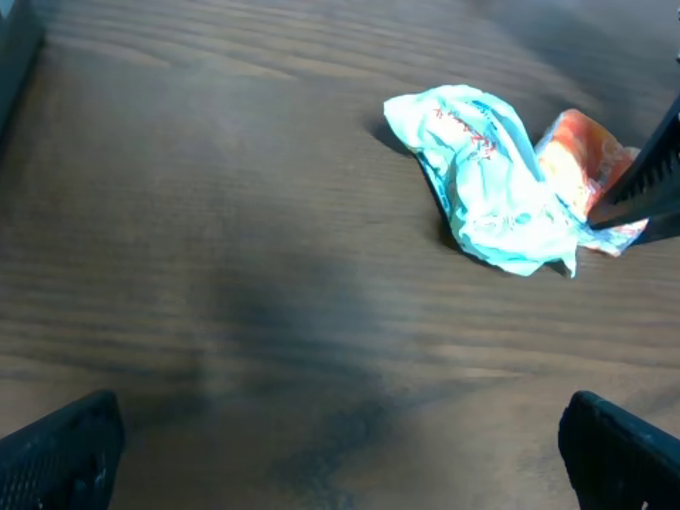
(1) Going by depth from the camera, is point 660,346 the nearer one relative to point 135,429?
Solution: No
(2) Quick one: depth of the teal packet @ 489,176?
Solution: Approximately 20.9 cm
(3) Find the distance between point 114,223 and the camera.
Solution: Approximately 20.2 cm
(4) How far does point 146,471 lie from the point of view of this shot?
Solution: Approximately 15.8 cm
(5) How far from the camera would you say point 403,340 is?
Solution: Approximately 20.2 cm
(6) Distance of the teal packet @ 489,176 relative to point 135,429?
Solution: Approximately 17.8 cm
(7) Of the two, point 31,51 and point 629,47, which is closest to the camera?
Solution: Point 31,51
